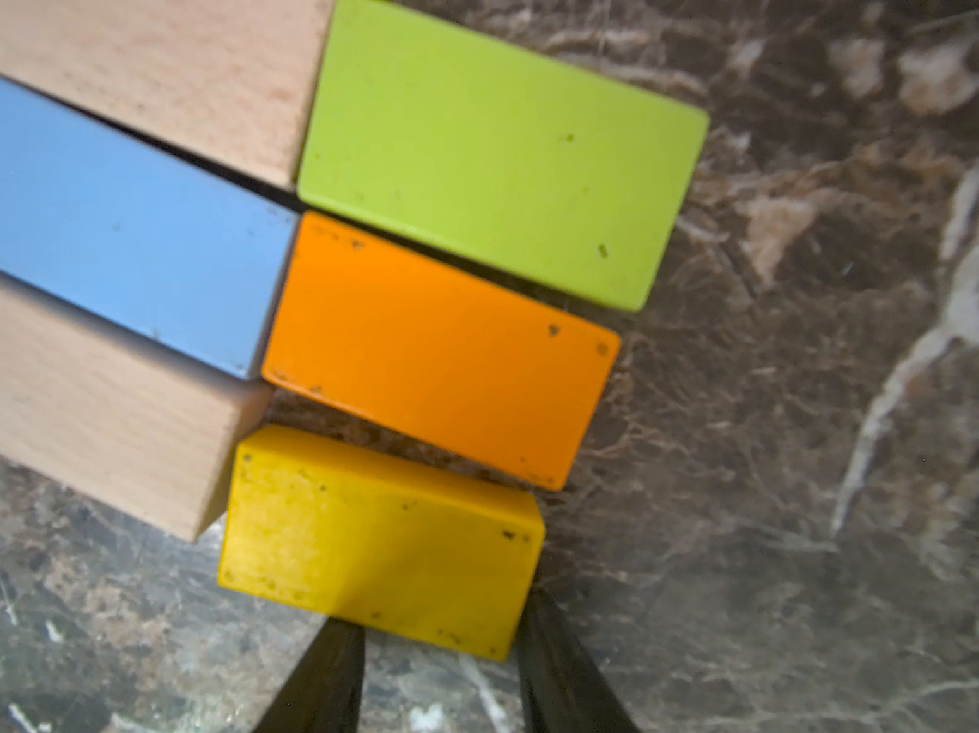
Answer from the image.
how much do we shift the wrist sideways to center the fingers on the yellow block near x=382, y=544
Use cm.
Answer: Close to 1.2 cm left.
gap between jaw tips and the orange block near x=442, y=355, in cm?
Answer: 5.8 cm away.
